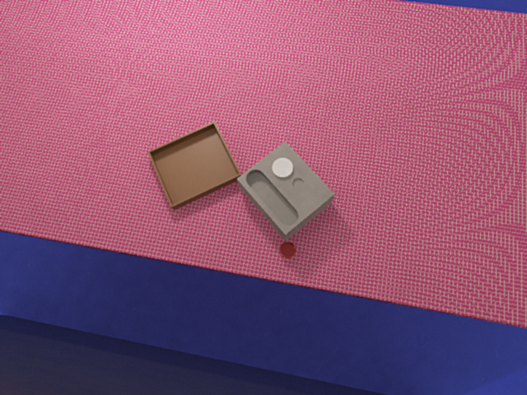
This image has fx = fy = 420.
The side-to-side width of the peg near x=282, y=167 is 54 mm.
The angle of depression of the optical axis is 71°.
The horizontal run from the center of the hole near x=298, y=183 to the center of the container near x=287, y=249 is 166 mm.
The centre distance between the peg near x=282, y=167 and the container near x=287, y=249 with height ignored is 207 mm.
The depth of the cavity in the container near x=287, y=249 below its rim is 15 mm.
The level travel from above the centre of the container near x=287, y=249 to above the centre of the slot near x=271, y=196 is 134 mm.
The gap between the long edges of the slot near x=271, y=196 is 51 mm.
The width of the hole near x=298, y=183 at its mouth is 31 mm.
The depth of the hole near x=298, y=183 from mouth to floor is 5 mm.
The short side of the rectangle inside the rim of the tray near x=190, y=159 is 176 mm.
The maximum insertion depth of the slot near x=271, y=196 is 23 mm.
